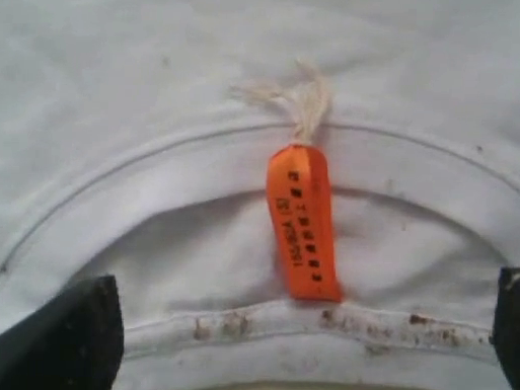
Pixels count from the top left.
Query: how wide the orange tag at (297,173) is?
Result: 1.6 cm
Query: Find the distance between the white T-shirt at (475,132) and the orange tag at (297,173).
Result: 5.5 cm
